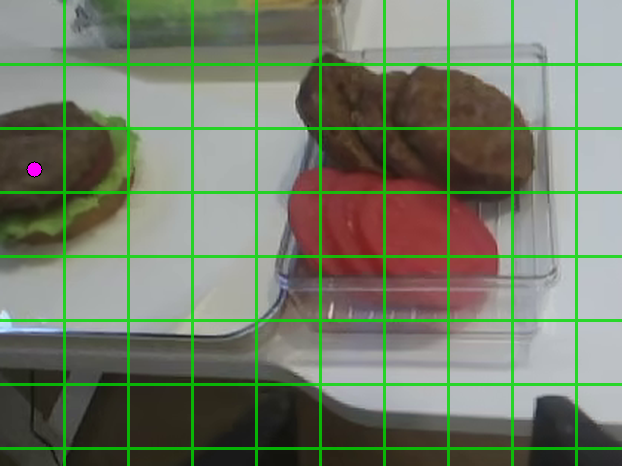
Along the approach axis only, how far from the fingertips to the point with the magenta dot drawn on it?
roughly 30.4 centimetres
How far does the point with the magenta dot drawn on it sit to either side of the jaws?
21.1 centimetres left
